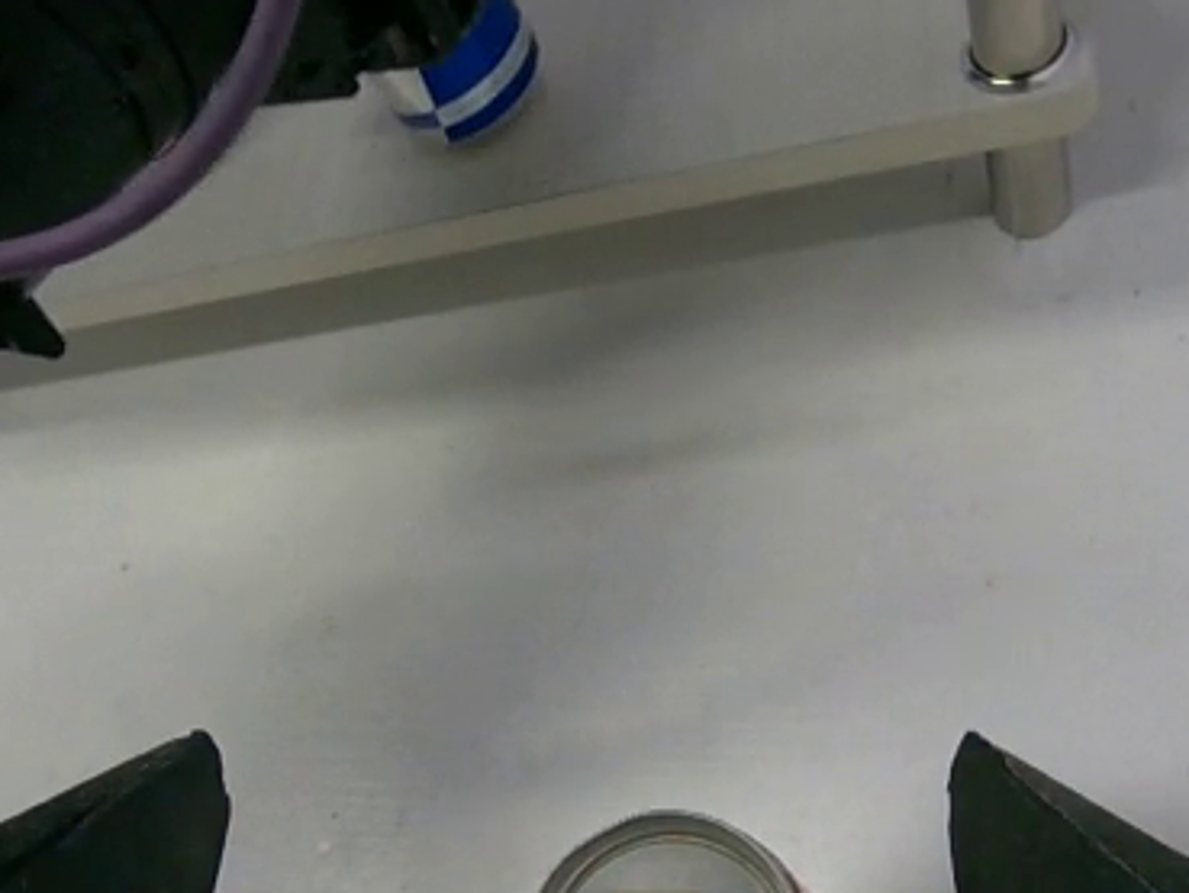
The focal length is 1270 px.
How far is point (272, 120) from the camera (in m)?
0.454
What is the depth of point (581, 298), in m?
0.457
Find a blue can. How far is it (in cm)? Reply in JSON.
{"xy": [459, 95], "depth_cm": 40.1}
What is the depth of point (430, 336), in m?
0.474
